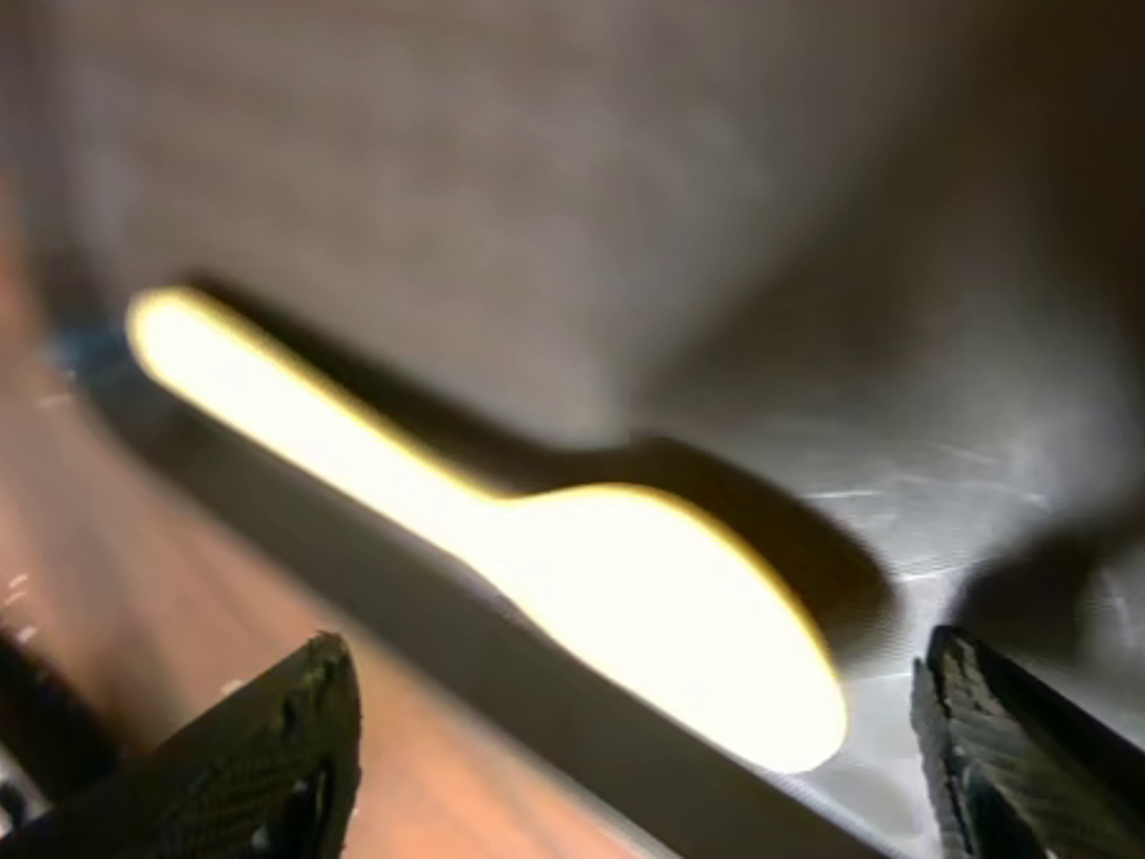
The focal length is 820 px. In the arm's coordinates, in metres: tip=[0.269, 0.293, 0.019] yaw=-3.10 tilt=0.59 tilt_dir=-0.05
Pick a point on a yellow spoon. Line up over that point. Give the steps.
Yellow spoon: at (621, 568)
Spot straight below the gripper: (692, 628)
Gap right in the image ≈ -0.011 m
Gap up in the image ≈ 0.005 m
Image right, in the arm's axes = (cos(yaw), sin(yaw)) = (cos(-3.10), sin(-3.10)) = (-0.999, -0.042)
Image up, in the arm's axes = (-sin(yaw), cos(yaw)) = (0.042, -0.999)
Move = gap right * image right + gap up * image up = -0.011 * (-0.999, -0.042) + 0.005 * (0.042, -0.999) = (0.011, -0.005) m
Goal = tip + move = (0.269, 0.293) + (0.011, -0.005) = (0.280, 0.288) m
Length of the move = sqrt(0.011^2 + (-0.005)^2) = 0.012 m
Lined up before moving (within 0.02 m)? 0.012 < 0.02, so yes
